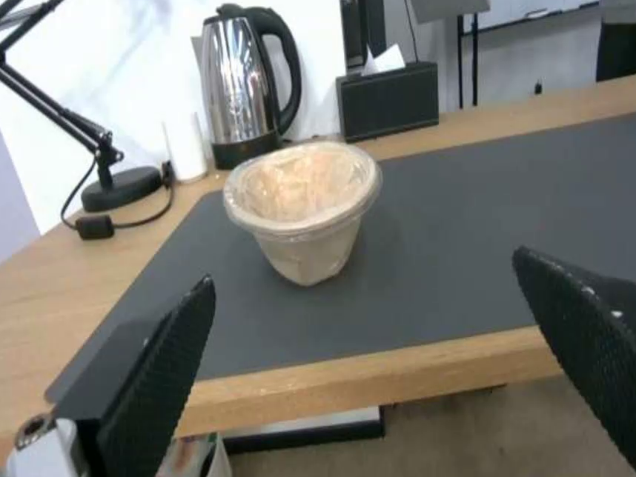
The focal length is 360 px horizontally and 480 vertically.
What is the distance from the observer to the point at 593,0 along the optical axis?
91.75 inches

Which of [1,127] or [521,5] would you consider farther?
[521,5]

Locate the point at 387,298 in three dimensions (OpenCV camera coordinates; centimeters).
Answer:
(5.9, 3.8, 30.6)

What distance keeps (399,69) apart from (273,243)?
1.785 feet

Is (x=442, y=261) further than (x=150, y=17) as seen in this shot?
No

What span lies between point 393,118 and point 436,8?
1.371 metres

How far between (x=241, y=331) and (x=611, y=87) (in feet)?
2.740

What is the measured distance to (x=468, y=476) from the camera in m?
1.165

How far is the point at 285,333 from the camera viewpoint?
0.298m

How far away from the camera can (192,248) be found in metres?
0.485

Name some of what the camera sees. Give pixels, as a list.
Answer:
- bowl [302, 207]

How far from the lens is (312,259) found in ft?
1.033

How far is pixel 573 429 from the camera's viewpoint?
1221 millimetres

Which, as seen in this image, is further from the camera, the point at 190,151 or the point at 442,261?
the point at 190,151

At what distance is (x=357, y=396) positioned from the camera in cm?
24.8

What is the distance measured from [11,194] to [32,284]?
613mm

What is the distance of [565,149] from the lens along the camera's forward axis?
491 millimetres

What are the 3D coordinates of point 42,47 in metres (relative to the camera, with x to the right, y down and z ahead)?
(-0.646, -0.336, 0.858)
